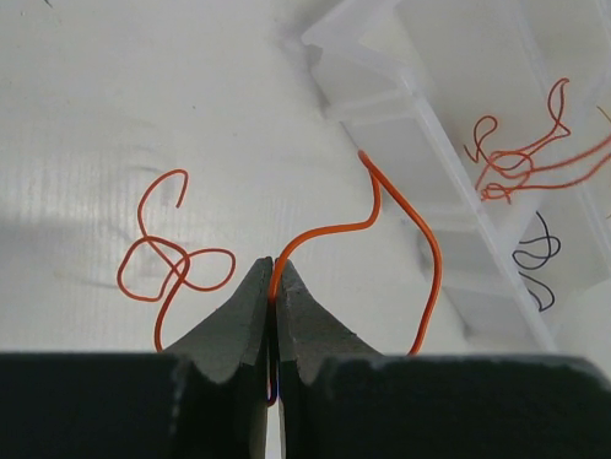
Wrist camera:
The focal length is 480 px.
Input: is pixel [502, 345] closer than 0.69 m to the camera
Output: yes
Input: How far would I have to move to get from pixel [342, 295] to pixel [518, 238] in a straight line?
Output: 0.125 m
Input: Work out how far pixel [150, 149] is from pixel [377, 79].
Output: 0.132 m
Input: Compared with pixel [518, 238], is pixel [150, 149] closer to the camera?
Output: yes
